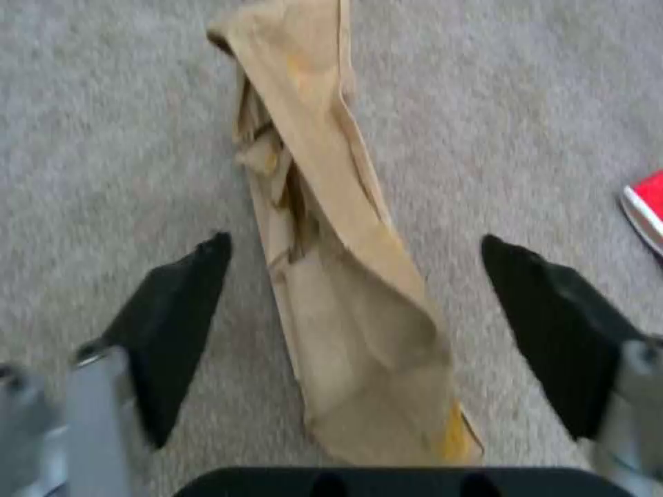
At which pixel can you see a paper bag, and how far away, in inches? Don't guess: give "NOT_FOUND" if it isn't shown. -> 339,297, 5.5 inches
